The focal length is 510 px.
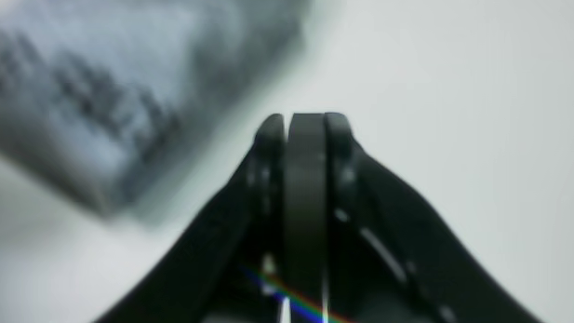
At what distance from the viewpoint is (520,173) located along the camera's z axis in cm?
29.4

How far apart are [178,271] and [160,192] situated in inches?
8.97

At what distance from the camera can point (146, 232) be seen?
284mm

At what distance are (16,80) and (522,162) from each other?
0.937 feet

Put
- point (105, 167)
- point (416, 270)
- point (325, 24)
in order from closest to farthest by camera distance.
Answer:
point (416, 270) < point (105, 167) < point (325, 24)

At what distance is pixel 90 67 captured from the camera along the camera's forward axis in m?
0.286

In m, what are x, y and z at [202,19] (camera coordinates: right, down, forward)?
(-0.047, -0.082, 0.304)

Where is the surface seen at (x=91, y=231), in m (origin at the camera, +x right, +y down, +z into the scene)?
(-0.104, 0.038, 0.286)

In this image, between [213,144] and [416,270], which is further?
[213,144]

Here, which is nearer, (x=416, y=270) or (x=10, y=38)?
(x=416, y=270)

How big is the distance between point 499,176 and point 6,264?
0.275 metres

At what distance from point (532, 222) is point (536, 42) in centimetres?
14.4

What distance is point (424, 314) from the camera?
0.206 feet

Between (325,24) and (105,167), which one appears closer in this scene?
(105,167)

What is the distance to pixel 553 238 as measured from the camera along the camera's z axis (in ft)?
0.889

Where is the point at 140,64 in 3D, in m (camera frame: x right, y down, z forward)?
(-0.078, -0.052, 0.290)

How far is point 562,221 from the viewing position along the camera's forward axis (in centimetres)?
27.6

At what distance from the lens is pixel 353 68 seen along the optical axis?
1.116 ft

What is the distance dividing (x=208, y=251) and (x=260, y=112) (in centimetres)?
25.0

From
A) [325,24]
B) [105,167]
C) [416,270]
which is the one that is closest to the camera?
[416,270]

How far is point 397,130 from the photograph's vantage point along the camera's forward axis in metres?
0.313

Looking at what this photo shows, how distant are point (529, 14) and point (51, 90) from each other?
0.319m

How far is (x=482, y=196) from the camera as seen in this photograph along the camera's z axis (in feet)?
0.940
